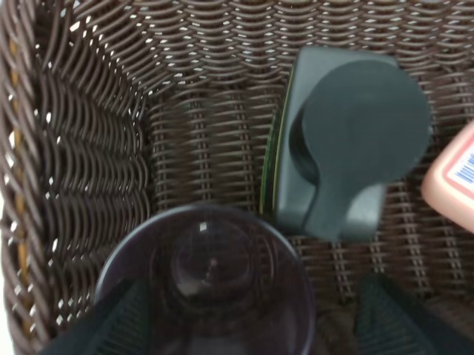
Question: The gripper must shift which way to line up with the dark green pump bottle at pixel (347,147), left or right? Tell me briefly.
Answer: The answer is right.

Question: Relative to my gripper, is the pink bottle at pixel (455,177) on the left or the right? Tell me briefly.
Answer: Right, I think.

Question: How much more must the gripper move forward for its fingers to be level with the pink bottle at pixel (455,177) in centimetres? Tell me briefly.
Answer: Estimated 8.4 cm.

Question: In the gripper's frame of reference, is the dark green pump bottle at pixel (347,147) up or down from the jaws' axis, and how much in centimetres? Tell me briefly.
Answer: Around 4.1 cm up, I think.

